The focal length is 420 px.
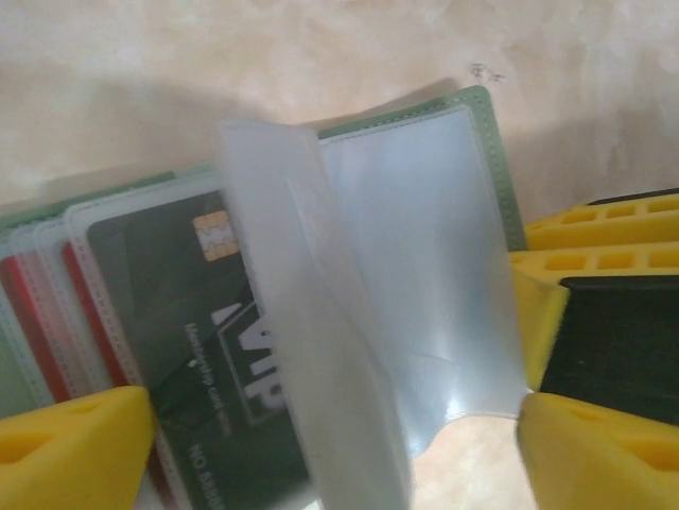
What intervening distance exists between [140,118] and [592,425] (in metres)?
0.121

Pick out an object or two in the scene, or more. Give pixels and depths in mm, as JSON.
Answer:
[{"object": "dark green plastic credit card", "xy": [181, 320], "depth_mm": 102}]

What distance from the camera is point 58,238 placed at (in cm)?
9.4

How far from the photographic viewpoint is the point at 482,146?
0.439ft

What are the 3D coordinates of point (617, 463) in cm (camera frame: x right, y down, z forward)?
(4.4, 3.1, 6.3)

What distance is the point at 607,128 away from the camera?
17.6 cm

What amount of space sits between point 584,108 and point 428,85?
0.253 feet

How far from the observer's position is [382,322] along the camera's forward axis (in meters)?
0.122

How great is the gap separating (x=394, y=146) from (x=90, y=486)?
10.7 cm

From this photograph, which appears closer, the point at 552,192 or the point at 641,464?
the point at 641,464

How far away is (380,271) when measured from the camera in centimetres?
12.1

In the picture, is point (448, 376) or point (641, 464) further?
point (448, 376)

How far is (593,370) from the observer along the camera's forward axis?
0.104 m

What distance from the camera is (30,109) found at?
0.098 meters

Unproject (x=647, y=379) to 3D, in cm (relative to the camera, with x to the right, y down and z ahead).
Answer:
(7.4, 2.8, 9.6)

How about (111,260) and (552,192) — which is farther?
(552,192)

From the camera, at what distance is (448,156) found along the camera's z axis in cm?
12.8

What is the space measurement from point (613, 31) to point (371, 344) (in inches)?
6.84
